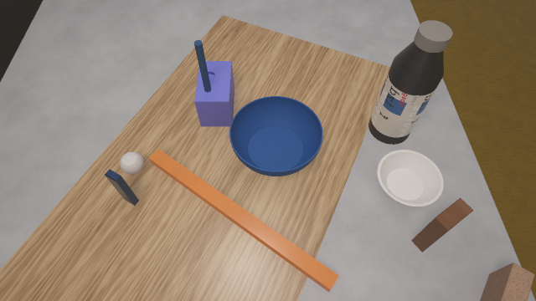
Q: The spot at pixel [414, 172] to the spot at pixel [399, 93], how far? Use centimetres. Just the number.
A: 10
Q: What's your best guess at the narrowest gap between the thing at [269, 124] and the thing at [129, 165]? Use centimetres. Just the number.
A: 10
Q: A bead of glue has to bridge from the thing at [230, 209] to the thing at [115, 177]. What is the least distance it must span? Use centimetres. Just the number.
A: 4
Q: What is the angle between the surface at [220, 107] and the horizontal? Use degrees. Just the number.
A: 90
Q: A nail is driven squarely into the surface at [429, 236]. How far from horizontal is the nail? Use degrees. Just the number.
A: 0
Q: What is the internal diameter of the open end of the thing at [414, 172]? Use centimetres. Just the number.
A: 7
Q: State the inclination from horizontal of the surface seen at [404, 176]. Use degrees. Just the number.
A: 0
